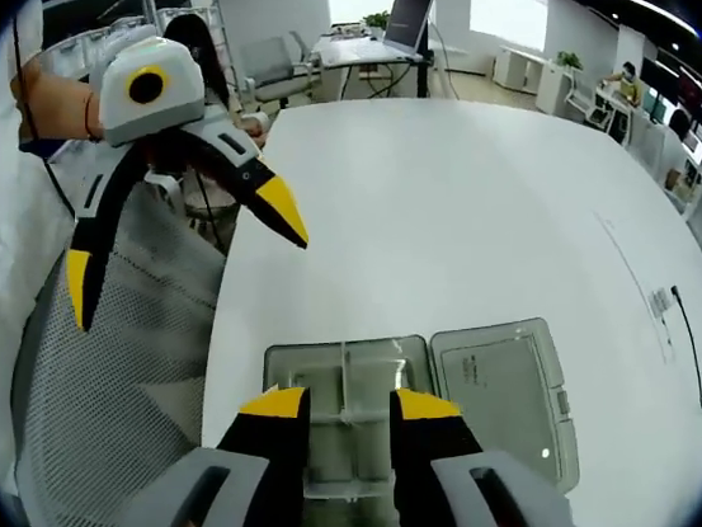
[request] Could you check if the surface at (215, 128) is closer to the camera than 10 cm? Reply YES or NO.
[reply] NO
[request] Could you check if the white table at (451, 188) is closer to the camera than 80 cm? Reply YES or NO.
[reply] YES
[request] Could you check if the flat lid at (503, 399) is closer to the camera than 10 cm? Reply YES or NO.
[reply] NO
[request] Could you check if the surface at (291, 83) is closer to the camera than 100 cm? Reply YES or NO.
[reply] NO
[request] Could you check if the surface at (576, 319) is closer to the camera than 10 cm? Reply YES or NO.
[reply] NO
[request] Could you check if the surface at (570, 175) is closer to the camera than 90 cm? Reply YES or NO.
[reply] YES
